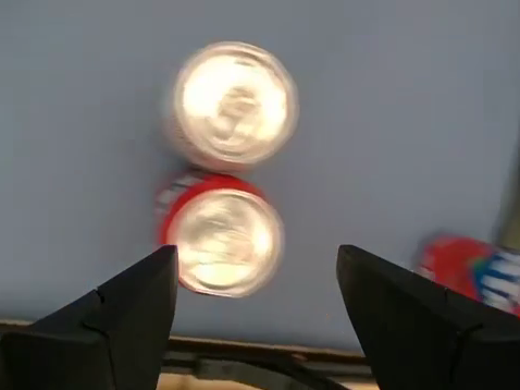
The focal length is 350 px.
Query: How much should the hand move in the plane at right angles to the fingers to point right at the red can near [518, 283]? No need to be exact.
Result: I'd say 9 inches right and 4 inches down.
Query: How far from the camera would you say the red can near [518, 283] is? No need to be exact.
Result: I'd say 11 inches.
